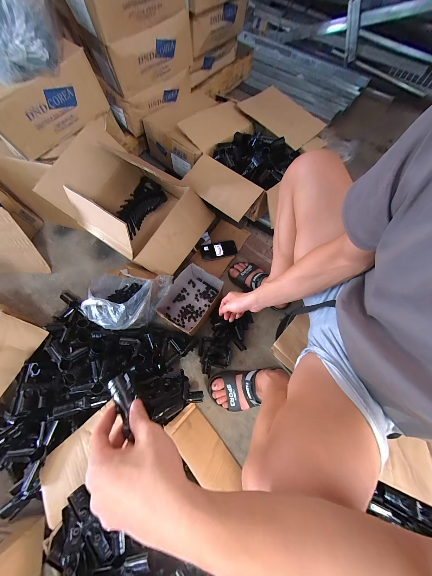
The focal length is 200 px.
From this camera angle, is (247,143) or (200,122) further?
(200,122)

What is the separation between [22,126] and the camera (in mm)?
574

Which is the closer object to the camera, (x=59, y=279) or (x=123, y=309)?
(x=123, y=309)

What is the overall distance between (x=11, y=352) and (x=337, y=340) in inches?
34.98

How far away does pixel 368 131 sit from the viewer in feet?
4.106

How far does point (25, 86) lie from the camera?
0.525 metres

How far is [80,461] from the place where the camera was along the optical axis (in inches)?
18.65

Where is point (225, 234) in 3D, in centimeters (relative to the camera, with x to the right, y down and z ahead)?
(4.1, -22.7, 86.1)

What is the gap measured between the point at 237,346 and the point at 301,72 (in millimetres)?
1678

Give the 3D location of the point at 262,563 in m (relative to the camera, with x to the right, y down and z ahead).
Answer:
(0.036, 0.212, 0.156)

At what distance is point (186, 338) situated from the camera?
0.684 m

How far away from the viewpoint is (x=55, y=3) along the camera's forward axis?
64.4 cm

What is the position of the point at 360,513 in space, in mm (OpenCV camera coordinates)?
(144, 225, 202)

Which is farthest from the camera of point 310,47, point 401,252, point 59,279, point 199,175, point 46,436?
point 310,47

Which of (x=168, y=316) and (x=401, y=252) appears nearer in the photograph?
(x=401, y=252)

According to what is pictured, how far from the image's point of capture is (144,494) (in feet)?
0.569

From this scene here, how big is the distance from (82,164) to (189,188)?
411 mm

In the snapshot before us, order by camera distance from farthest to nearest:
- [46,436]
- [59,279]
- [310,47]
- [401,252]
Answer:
[310,47] → [59,279] → [46,436] → [401,252]

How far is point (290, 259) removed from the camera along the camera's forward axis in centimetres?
56.0

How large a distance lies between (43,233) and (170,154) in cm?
62.9

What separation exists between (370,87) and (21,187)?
1.785 meters

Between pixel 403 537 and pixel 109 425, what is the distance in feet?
1.044

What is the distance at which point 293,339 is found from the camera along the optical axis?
0.599 m
